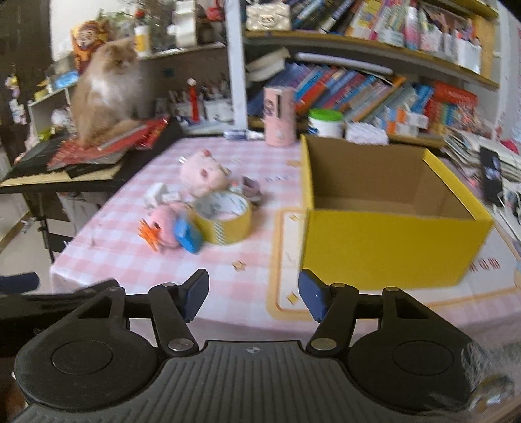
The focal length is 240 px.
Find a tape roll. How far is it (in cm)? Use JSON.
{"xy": [219, 231], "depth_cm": 33.1}
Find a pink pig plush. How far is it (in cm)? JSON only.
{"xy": [203, 175], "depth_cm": 38.0}
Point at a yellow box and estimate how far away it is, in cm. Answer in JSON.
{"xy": [391, 218], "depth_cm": 19.7}
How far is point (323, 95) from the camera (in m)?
0.68
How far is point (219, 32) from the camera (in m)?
0.62
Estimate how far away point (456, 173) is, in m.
0.52
